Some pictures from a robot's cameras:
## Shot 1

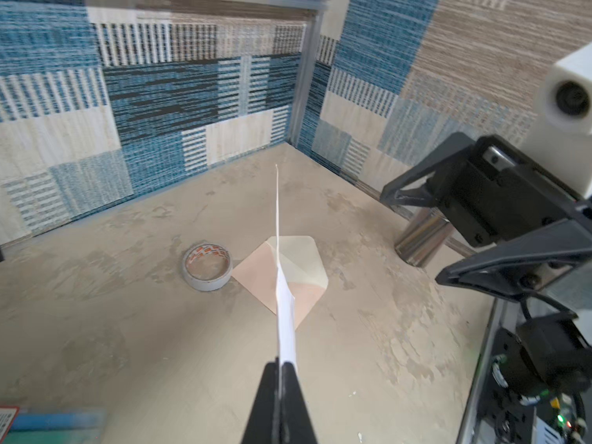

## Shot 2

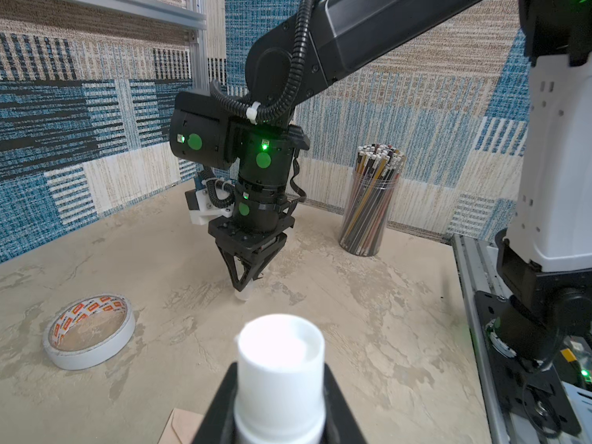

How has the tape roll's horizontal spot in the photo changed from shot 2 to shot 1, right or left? right
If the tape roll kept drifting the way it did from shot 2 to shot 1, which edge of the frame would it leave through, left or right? right
